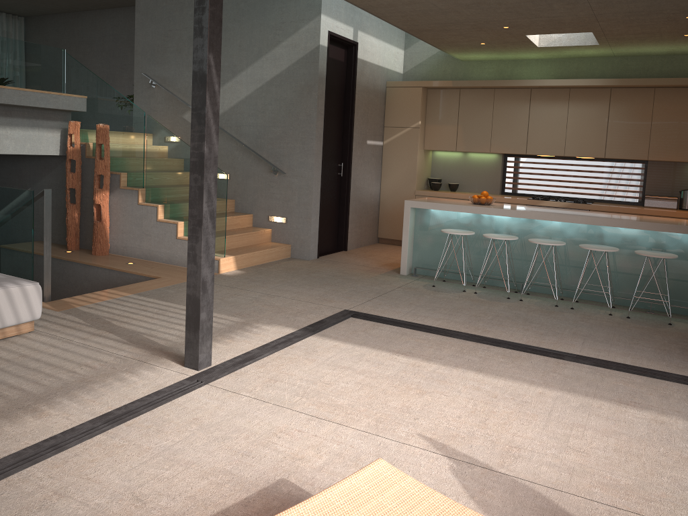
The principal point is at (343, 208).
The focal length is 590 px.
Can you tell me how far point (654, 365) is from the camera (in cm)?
433

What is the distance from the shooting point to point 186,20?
8536 mm

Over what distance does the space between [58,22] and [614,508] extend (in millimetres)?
14917

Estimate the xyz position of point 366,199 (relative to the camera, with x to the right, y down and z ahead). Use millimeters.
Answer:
(344, -127, 9071)

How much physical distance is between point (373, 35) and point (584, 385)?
6.23 m

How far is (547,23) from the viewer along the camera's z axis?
21.4ft

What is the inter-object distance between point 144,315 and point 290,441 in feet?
7.90

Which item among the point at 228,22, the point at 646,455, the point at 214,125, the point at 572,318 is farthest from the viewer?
the point at 228,22

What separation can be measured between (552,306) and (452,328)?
1.50 meters

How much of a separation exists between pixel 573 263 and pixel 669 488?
3.83 metres

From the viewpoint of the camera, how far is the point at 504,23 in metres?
6.61

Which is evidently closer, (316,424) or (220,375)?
(316,424)

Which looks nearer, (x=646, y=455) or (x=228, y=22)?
(x=646, y=455)

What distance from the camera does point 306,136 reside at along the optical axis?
7.68m

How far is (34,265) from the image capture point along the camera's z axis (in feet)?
24.3

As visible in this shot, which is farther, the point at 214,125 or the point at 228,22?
the point at 228,22

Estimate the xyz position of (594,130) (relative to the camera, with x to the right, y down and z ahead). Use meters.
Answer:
(3.43, -1.07, 8.12)

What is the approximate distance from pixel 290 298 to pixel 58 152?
3.99 meters

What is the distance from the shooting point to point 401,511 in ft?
6.48

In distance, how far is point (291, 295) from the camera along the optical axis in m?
5.83

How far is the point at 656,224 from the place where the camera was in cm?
581

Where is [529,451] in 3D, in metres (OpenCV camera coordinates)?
(0.93, 1.23, 2.99)

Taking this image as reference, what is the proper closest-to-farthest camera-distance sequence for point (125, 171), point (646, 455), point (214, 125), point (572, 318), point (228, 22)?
1. point (646, 455)
2. point (214, 125)
3. point (572, 318)
4. point (125, 171)
5. point (228, 22)
